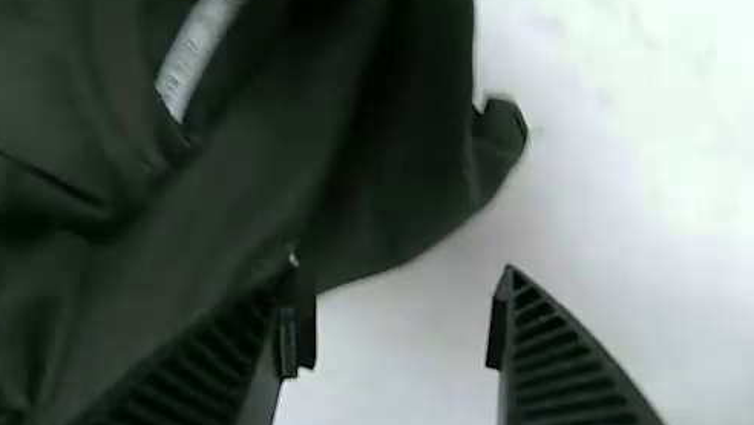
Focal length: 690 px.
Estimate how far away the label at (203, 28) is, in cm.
24.1
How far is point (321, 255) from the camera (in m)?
0.247
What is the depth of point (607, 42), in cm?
24.7
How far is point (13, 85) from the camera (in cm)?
23.7
